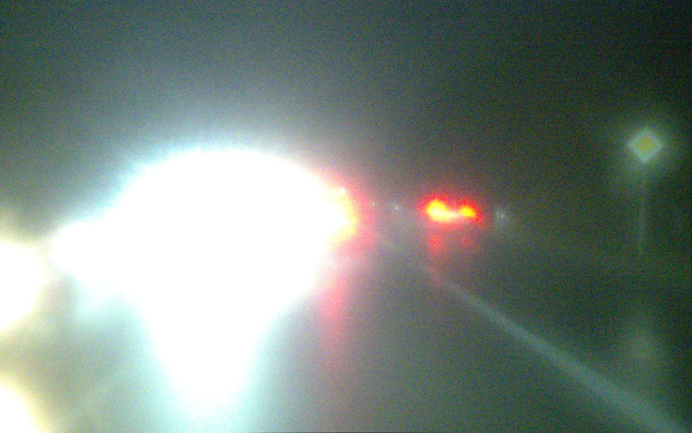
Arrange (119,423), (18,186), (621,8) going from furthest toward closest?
(621,8), (18,186), (119,423)

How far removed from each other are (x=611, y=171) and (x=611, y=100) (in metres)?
1.53

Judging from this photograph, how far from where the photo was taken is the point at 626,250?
27.1 metres

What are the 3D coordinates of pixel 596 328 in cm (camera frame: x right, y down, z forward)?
(555, 254, 2713)

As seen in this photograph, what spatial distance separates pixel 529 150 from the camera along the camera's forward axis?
27.5 metres

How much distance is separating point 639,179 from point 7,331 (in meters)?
18.1

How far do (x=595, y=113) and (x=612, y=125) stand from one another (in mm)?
447

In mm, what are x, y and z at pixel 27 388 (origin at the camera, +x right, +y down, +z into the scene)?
(-3008, 1666, 11742)

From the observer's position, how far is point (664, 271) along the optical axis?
26827 mm

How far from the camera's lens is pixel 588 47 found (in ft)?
88.6

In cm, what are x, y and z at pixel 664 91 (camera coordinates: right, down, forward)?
(695, -260, 2677)

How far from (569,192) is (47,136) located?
17.3m

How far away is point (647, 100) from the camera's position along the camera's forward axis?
26850 millimetres

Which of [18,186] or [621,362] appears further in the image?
[621,362]

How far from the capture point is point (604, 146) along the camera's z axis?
27.1 metres

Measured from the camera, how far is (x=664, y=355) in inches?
1055

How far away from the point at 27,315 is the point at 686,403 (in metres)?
18.4

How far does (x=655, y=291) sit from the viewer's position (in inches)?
1057

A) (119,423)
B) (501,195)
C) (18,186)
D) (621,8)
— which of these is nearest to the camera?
(119,423)

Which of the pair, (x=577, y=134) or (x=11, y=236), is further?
(x=577, y=134)

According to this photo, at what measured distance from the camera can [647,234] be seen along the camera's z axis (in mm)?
26932

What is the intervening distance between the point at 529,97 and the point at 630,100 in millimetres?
2192

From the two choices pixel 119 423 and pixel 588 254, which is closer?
pixel 119 423
